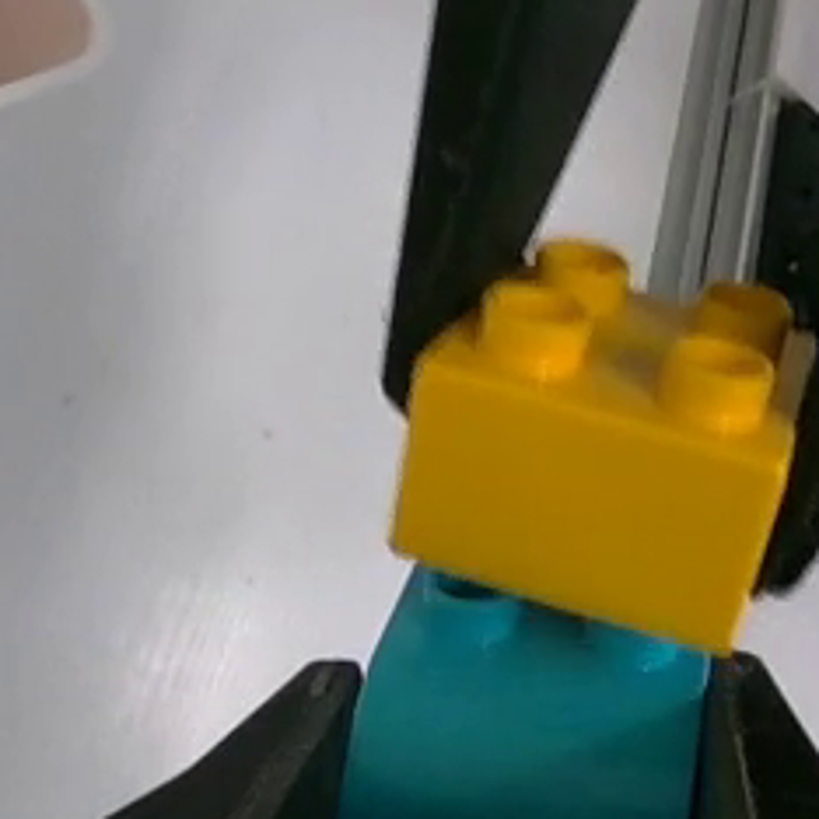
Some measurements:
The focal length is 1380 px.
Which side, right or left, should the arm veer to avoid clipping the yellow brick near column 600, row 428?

left

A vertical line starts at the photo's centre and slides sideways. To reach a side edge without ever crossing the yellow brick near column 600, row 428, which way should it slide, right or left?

left

